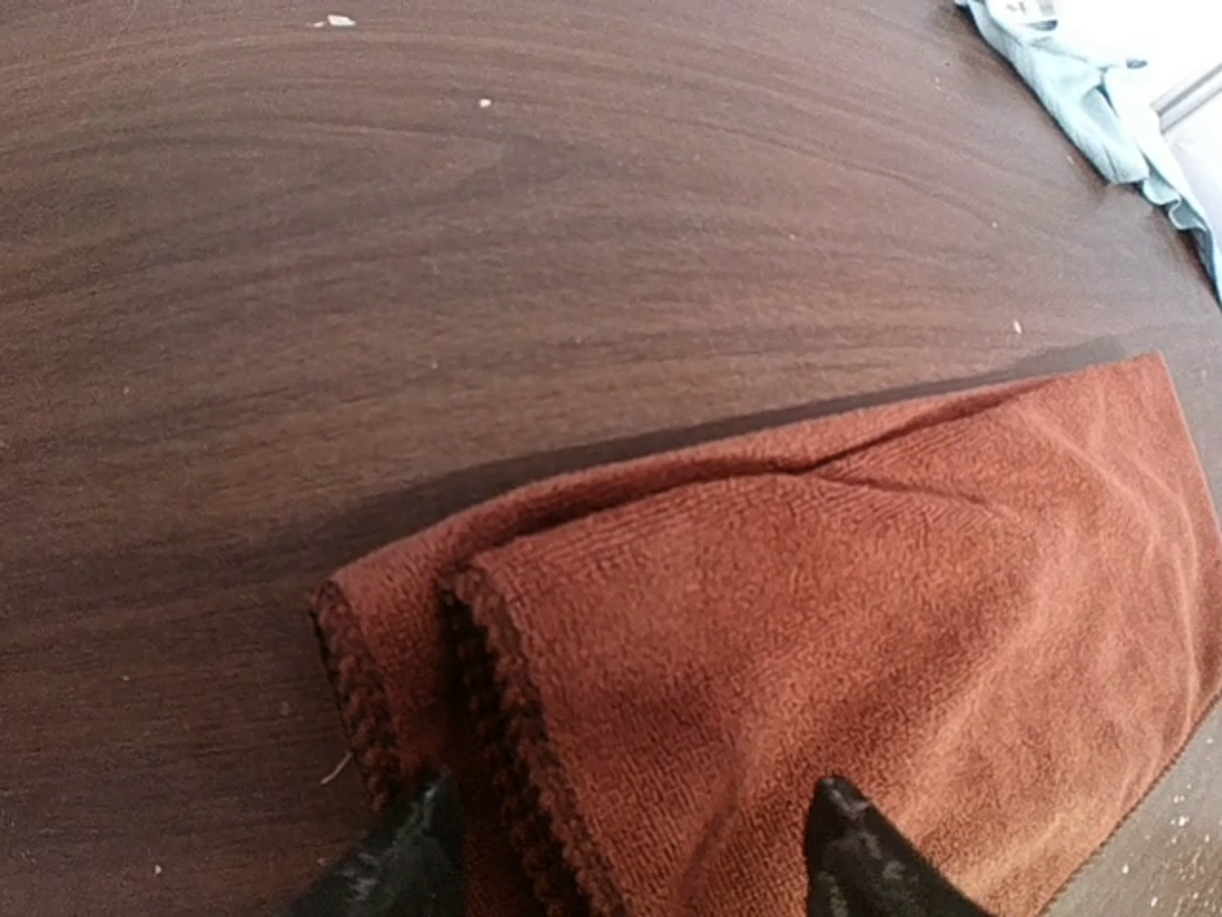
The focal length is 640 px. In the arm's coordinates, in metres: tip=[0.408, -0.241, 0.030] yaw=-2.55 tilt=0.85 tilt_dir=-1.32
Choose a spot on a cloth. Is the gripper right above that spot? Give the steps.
Cloth: pixel (948, 600)
Where the gripper would land: (634, 811)
Error right in the image: about 0.077 m
Error up in the image: about 0.037 m
Image right, in the arm's axes = (cos(yaw), sin(yaw)) = (cos(-2.55), sin(-2.55)) = (-0.830, -0.558)
Image up, in the arm's axes = (-sin(yaw), cos(yaw)) = (0.558, -0.830)
Move = error right * image right + error up * image up = 0.077 * (-0.830, -0.558) + 0.037 * (0.558, -0.830) = (-0.043, -0.074) m
Target = tip + move = (0.408, -0.241) + (-0.043, -0.074) = (0.365, -0.315) m
Length of the move = sqrt((-0.043)^2 + (-0.074)^2) = 0.086 m
Lined up (within 0.02 m)? 0.086 >= 0.02, so no
